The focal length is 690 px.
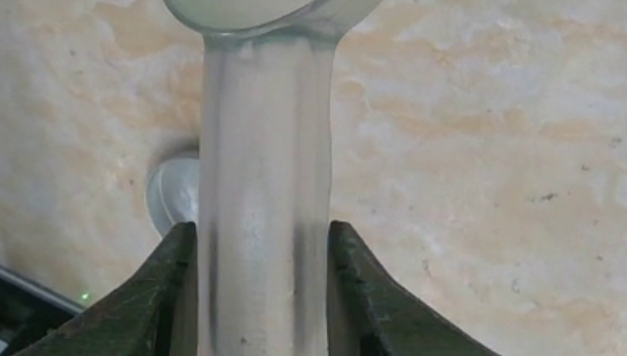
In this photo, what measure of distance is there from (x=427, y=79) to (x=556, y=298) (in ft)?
0.372

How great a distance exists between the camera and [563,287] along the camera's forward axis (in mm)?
292

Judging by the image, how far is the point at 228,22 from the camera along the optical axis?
0.129 meters

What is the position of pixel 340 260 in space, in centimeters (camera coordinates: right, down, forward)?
(0.4, 1.3, 11.5)

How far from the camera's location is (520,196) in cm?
27.4

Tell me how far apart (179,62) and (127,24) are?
29 millimetres

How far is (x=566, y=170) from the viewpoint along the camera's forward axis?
258 mm

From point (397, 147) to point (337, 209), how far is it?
51 mm

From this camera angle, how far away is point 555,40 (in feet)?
0.752

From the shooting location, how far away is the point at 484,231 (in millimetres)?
292

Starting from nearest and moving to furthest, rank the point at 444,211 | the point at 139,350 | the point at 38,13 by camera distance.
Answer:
1. the point at 139,350
2. the point at 444,211
3. the point at 38,13

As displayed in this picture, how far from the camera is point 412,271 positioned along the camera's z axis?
0.323 meters

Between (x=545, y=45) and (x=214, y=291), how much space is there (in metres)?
0.155

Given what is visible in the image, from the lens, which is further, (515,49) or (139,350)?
(515,49)

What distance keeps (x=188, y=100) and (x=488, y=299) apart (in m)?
0.165

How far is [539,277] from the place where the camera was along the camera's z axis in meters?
0.294

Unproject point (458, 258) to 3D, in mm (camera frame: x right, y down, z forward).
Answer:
(64, 35, 306)

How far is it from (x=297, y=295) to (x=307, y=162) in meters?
0.025

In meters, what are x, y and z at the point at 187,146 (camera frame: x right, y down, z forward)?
(-0.063, -0.016, 0.335)

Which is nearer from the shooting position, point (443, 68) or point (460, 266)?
point (443, 68)

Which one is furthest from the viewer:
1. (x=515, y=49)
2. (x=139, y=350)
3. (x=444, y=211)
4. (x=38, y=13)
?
(x=38, y=13)

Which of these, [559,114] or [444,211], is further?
[444,211]

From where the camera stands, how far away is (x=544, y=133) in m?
0.252
